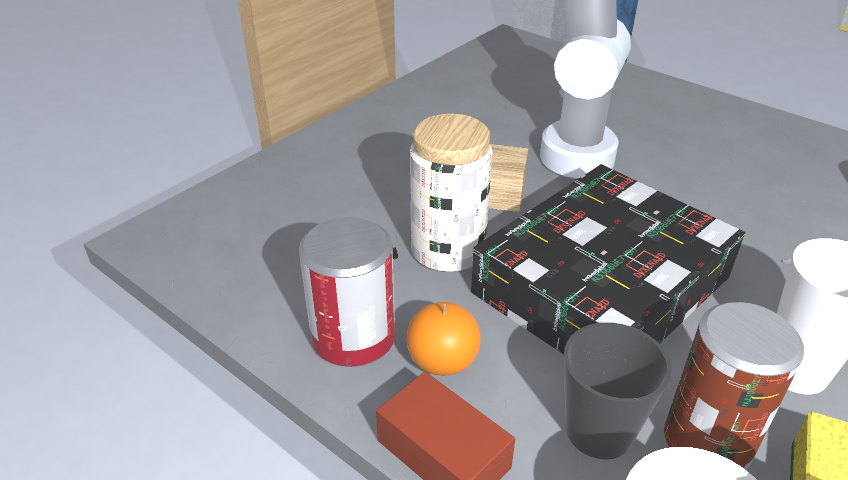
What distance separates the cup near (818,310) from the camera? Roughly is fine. 21 inches
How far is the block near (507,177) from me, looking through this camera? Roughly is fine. 30 inches
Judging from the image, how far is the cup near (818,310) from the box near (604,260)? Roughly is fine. 7 inches
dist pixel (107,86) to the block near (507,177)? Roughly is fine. 97 inches
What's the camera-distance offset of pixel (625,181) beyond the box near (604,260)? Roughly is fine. 4 inches
